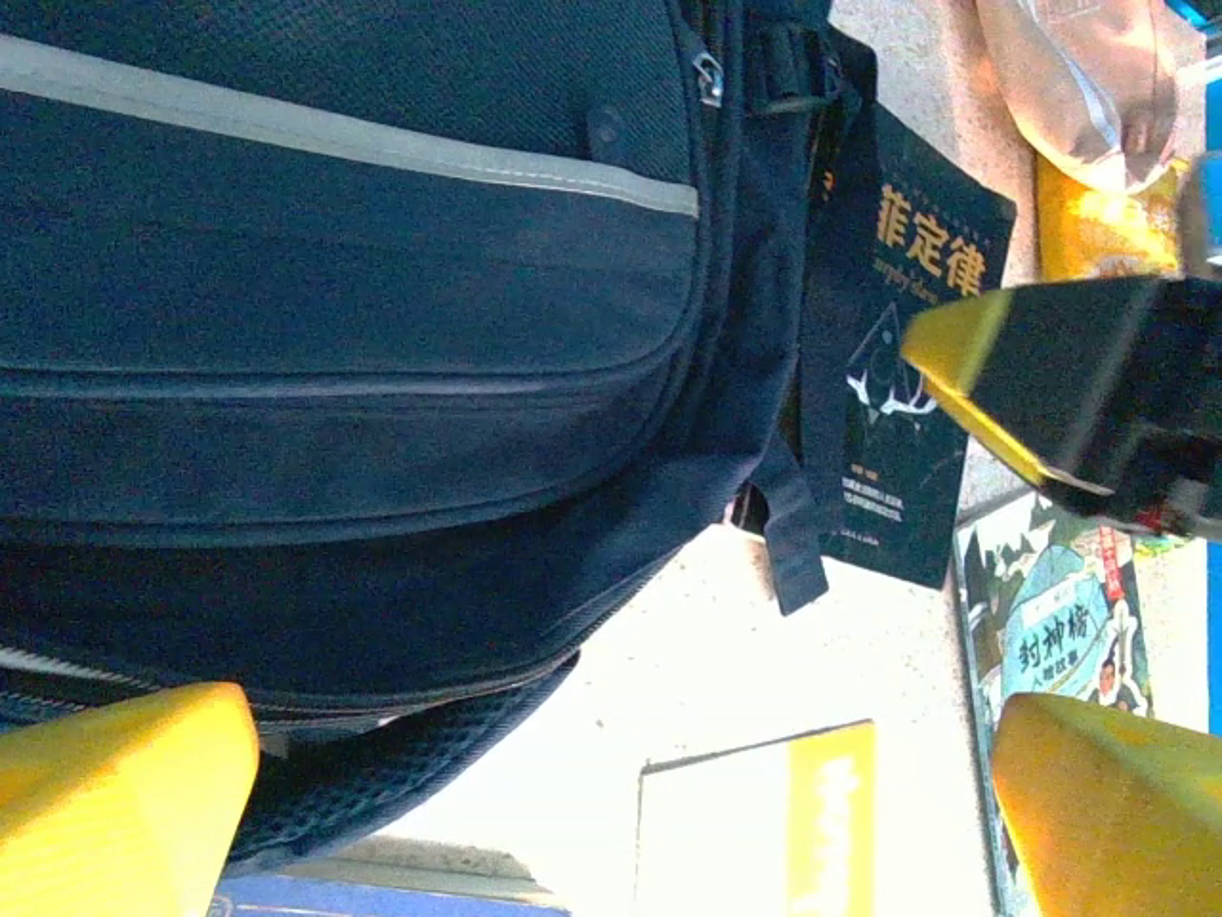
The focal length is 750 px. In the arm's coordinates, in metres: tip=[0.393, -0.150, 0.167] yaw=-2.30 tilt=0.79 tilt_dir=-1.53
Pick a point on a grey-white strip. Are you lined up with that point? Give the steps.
Grey-white strip: pixel (417, 153)
Spot straight below the gripper: (385, 623)
Gap right in the picture: about 0.002 m
Gap up in the picture: about 0.107 m
Picture right, in the arm's axes = (cos(yaw), sin(yaw)) = (cos(-2.30), sin(-2.30)) = (-0.666, -0.746)
Picture up, in the arm's axes = (-sin(yaw), cos(yaw)) = (0.746, -0.666)
Move = gap right * picture right + gap up * picture up = 0.002 * (-0.666, -0.746) + 0.107 * (0.746, -0.666) = (0.078, -0.073) m
Goal = tip + move = (0.393, -0.150) + (0.078, -0.073) = (0.471, -0.223) m
Distance to move = sqrt(0.078^2 + (-0.073)^2) = 0.107 m
Lined up (within 0.02 m)? 0.107 >= 0.02, so no
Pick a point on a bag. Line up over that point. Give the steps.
Bag: pixel (401, 314)
Spot straight below the gripper: (385, 623)
Gap right in the picture: about 0.000 m
Gap up in the picture: about 0.070 m
Picture right, in the arm's axes = (cos(yaw), sin(yaw)) = (cos(-2.30), sin(-2.30)) = (-0.666, -0.746)
Picture up, in the arm's axes = (-sin(yaw), cos(yaw)) = (0.746, -0.666)
Move = gap right * picture right + gap up * picture up = 0.000 * (-0.666, -0.746) + 0.070 * (0.746, -0.666) = (0.052, -0.047) m
Goal = tip + move = (0.393, -0.150) + (0.052, -0.047) = (0.445, -0.197) m
Distance to move = sqrt(0.052^2 + (-0.047)^2) = 0.070 m
Lined up to begin with (within 0.02 m)? 0.070 >= 0.02, so no
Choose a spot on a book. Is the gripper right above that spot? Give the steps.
Book: pixel (1051, 606)
Spot straight below the gripper: (385, 623)
Gap right in the picture: about 0.425 m
Gap up in the picture: about -0.040 m (as if seen from straight overhead; perspective puts the point's pixel above the landing spot)
Picture right, in the arm's axes = (cos(yaw), sin(yaw)) = (cos(-2.30), sin(-2.30)) = (-0.666, -0.746)
Picture up, in the arm's axes = (-sin(yaw), cos(yaw)) = (0.746, -0.666)
Move = gap right * picture right + gap up * picture up = 0.425 * (-0.666, -0.746) + (-0.040) * (0.746, -0.666) = (-0.313, -0.290) m
Goal = tip + move = (0.393, -0.150) + (-0.313, -0.290) = (0.080, -0.440) m
Distance to move = sqrt((-0.313)^2 + (-0.290)^2) = 0.427 m
Lined up (within 0.02 m)? 0.427 >= 0.02, so no
